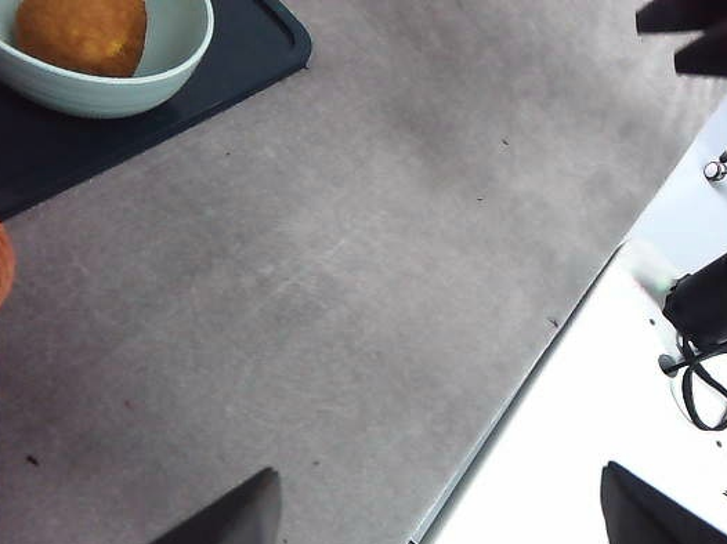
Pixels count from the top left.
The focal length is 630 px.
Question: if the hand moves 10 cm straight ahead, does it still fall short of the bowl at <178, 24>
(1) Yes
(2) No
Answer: (1) Yes

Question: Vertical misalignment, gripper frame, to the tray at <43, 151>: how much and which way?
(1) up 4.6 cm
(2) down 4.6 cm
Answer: (1) up 4.6 cm

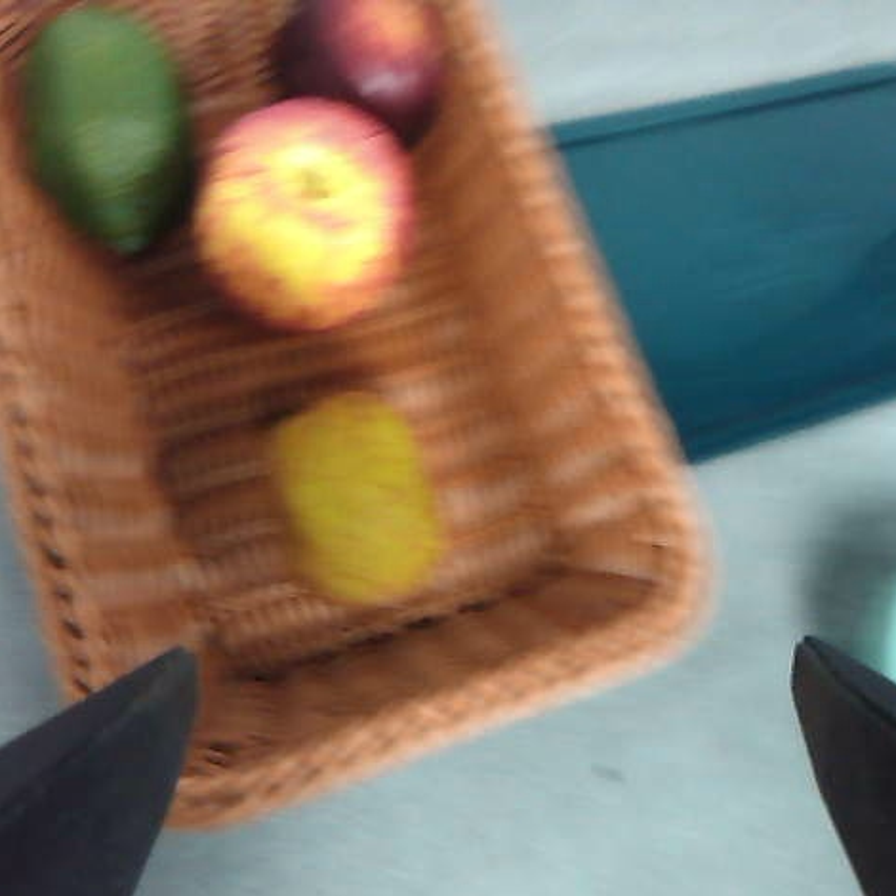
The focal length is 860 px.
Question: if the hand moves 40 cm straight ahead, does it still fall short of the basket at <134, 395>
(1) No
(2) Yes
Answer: (1) No

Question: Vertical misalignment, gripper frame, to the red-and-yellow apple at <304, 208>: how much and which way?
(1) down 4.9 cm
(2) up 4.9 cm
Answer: (2) up 4.9 cm

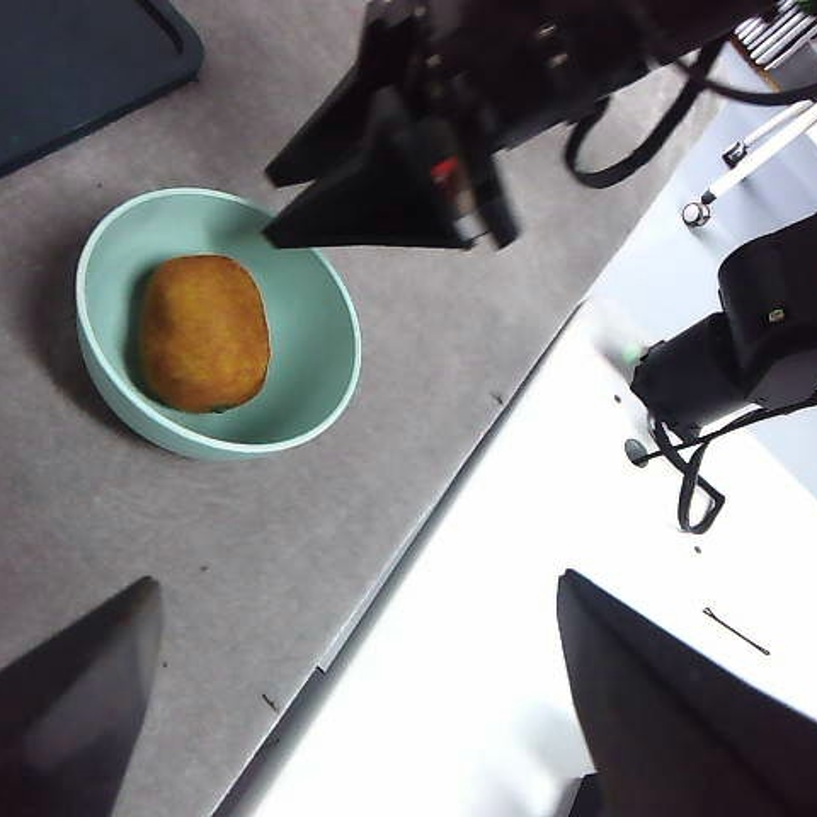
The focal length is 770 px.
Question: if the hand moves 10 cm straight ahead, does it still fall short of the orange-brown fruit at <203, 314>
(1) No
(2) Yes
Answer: (2) Yes

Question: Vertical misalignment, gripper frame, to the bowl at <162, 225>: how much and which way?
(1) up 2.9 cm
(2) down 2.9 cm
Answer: (1) up 2.9 cm

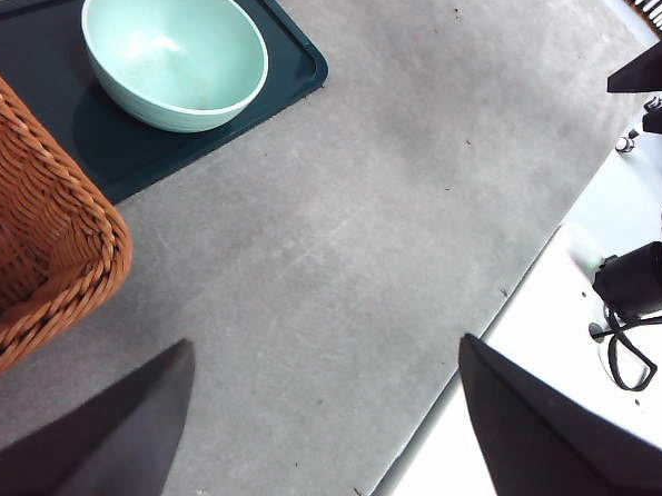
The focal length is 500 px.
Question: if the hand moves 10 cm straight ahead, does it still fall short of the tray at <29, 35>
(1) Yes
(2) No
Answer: (1) Yes

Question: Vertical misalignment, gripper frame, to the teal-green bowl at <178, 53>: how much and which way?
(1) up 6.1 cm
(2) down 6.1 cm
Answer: (1) up 6.1 cm

